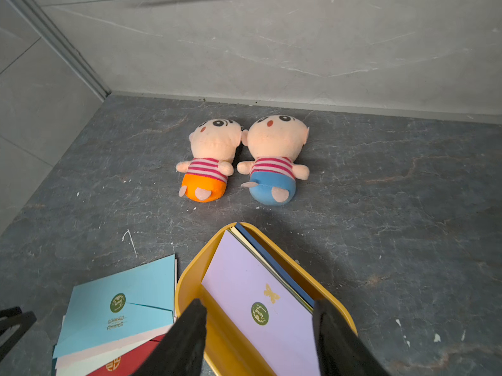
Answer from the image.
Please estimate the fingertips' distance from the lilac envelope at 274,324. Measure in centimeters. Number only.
23.0
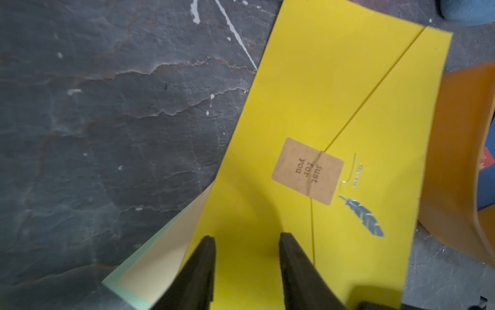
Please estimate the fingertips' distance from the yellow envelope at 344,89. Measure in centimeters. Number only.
11.0
